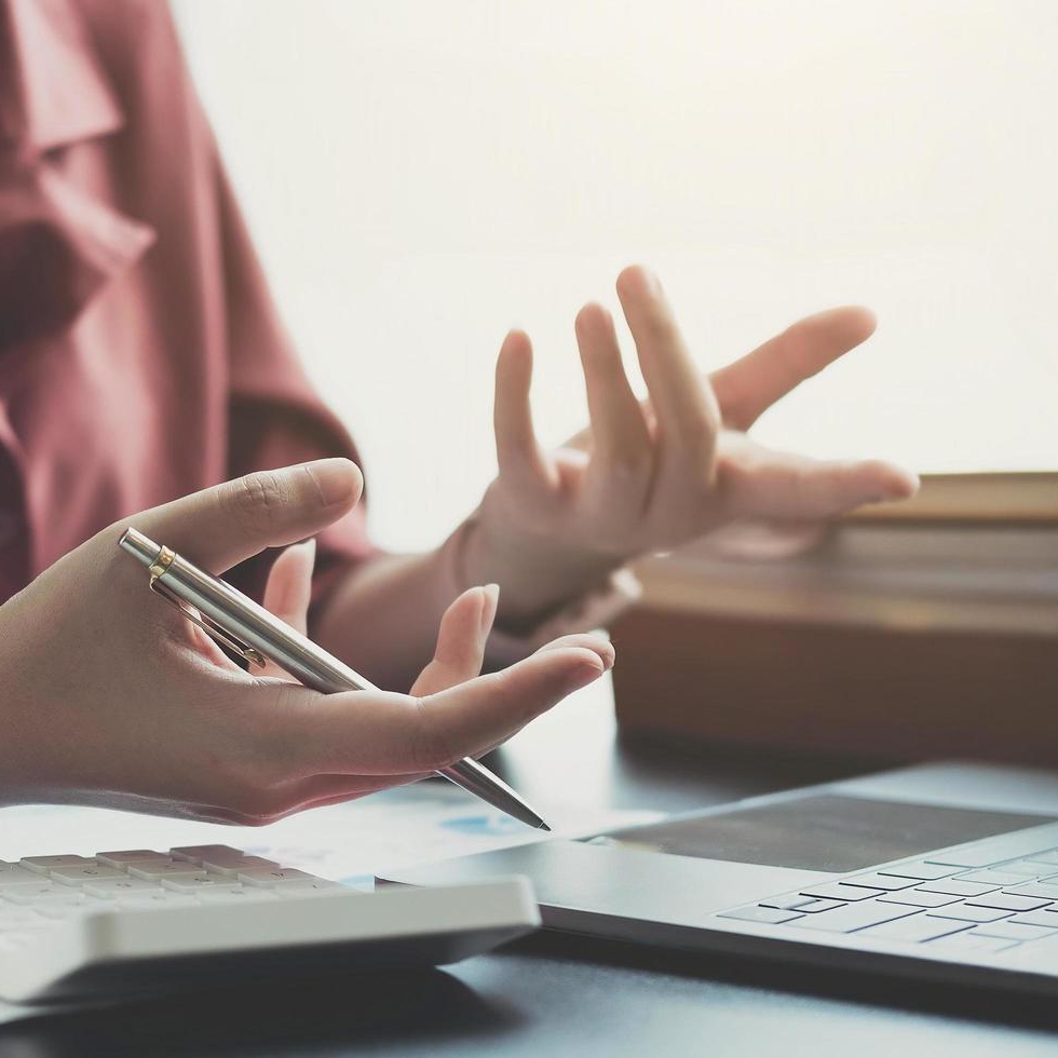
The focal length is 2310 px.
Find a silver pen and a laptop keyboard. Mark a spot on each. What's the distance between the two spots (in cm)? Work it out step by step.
Silver pen: at (286, 652), depth ≈ 55.7 cm
Laptop keyboard: at (1025, 898), depth ≈ 57.0 cm
Offset in the image plane ≈ 19.2 cm
Depth offset = 57.0 − 55.7 = 1.3 cm
Straight-line distance = √(offset in the image plane² + depth offset²) = √(19.2² + 1.3²) = 19.2 cm
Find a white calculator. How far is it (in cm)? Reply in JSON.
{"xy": [166, 921], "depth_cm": 46.3}
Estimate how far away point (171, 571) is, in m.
0.552
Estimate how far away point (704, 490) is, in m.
0.764
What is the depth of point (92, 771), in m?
0.587
